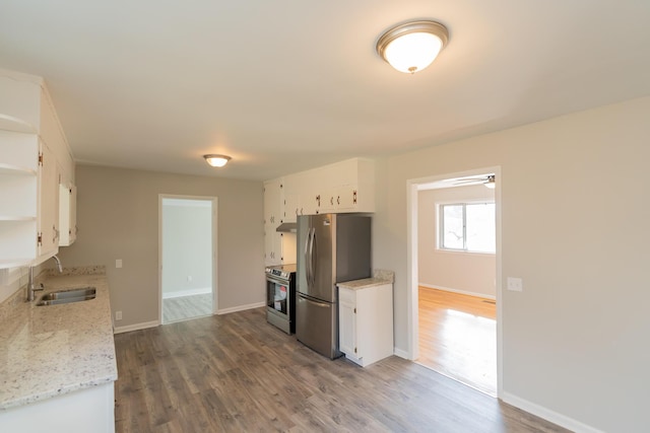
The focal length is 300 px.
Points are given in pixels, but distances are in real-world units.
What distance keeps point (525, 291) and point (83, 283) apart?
4727 mm

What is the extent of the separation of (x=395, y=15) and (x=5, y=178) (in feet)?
7.04

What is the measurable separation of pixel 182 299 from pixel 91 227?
2938 millimetres

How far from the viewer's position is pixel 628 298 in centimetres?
213

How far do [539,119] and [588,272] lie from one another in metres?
1.27

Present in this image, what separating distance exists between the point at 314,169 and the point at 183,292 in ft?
15.9

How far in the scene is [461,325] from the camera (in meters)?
4.77

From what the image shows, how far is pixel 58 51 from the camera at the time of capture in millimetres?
1480

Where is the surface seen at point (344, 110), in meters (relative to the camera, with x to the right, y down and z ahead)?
(0.15, -0.80, 2.26)

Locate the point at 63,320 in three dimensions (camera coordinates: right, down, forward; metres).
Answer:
(-1.95, 0.78, 2.25)

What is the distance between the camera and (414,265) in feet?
12.0

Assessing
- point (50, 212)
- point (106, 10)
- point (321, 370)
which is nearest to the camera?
point (106, 10)

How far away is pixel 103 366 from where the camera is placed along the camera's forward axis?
151 centimetres

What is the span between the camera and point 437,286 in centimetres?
736

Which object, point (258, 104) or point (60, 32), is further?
point (258, 104)

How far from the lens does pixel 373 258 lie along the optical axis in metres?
4.03

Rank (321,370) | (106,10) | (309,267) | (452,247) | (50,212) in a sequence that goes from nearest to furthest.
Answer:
(106,10), (50,212), (321,370), (309,267), (452,247)

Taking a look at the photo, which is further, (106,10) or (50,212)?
(50,212)

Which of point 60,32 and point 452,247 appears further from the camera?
point 452,247

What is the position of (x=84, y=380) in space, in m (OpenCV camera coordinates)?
(-1.10, 0.75, 1.38)

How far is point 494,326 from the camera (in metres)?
4.71

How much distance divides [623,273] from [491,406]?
4.98 feet

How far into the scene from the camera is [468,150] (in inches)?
119
